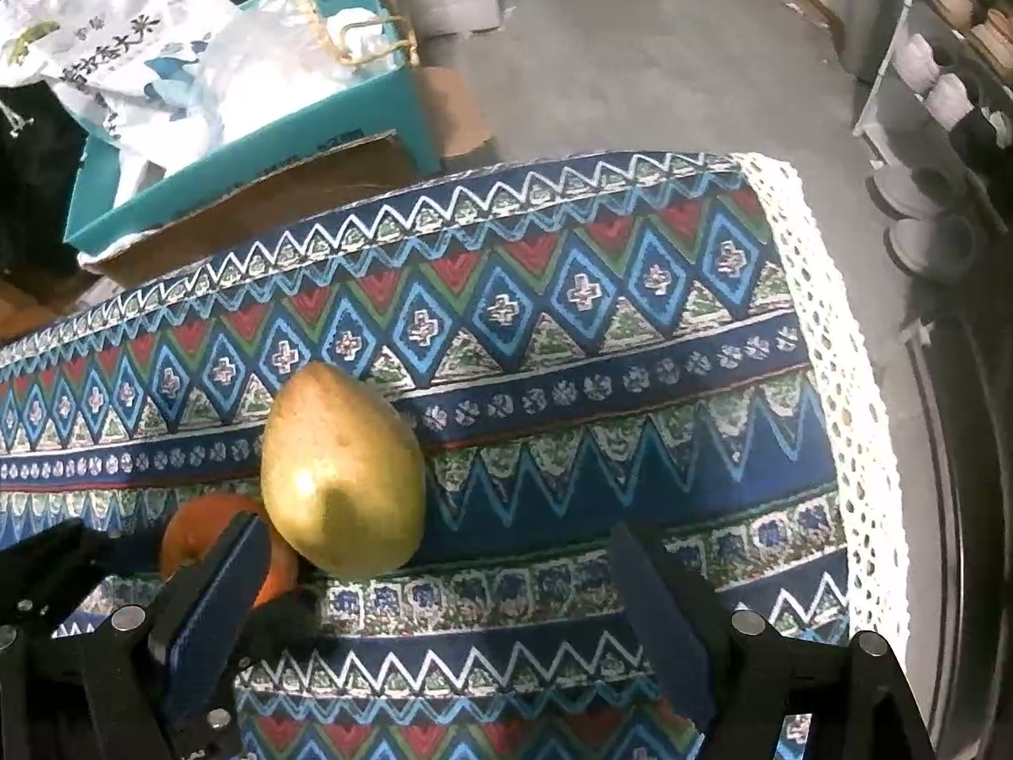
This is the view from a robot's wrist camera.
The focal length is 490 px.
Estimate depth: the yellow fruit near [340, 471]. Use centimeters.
15.6 cm.

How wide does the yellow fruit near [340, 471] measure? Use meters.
0.059 m.

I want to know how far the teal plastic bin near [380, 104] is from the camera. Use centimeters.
33.0 cm.

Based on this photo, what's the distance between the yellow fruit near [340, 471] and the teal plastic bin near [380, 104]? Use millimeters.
301 mm.

